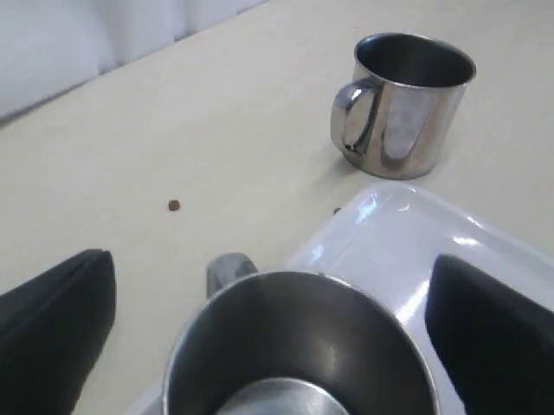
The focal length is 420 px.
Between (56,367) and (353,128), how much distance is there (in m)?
0.234

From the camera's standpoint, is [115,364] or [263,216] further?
[263,216]

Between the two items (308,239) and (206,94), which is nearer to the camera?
(308,239)

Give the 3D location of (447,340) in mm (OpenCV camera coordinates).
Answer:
(44, 38, 109)

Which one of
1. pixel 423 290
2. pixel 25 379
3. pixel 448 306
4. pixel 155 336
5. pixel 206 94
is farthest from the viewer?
pixel 206 94

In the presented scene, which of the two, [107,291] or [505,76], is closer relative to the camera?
[107,291]

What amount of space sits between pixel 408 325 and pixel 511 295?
0.137 meters

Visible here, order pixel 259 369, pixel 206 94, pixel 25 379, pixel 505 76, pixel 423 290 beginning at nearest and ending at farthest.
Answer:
pixel 25 379, pixel 259 369, pixel 423 290, pixel 206 94, pixel 505 76

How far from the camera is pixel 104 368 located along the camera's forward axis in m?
0.199

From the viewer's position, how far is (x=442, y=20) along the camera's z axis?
523 mm

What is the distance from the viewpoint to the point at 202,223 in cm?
26.6

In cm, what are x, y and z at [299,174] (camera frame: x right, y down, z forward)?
(1.7, -1.0, 30.5)

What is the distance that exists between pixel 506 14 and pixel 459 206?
15.32 inches

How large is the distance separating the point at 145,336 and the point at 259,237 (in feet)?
0.278

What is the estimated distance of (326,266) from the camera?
24.4 cm

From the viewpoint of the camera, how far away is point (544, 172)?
31.9 cm

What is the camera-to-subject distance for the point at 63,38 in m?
0.348

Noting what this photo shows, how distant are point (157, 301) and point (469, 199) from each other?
21.3 cm

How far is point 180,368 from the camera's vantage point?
0.444 ft

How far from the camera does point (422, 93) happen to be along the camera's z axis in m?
0.261

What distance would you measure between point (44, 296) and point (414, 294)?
0.196 metres

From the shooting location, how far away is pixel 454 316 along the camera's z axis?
4.15 inches

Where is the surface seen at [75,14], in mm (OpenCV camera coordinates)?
(-161, -141, 348)
